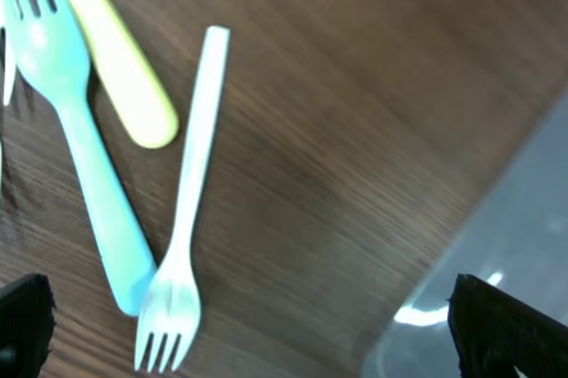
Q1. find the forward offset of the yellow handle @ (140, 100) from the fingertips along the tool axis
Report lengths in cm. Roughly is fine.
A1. Approximately 10 cm.

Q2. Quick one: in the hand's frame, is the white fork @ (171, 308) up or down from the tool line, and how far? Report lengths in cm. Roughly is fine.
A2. 7 cm down.

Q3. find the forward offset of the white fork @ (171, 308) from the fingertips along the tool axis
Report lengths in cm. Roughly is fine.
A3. Approximately 6 cm.

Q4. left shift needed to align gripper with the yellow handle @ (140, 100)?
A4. Yep.

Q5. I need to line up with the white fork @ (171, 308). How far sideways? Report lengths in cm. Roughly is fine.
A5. 4 cm left.

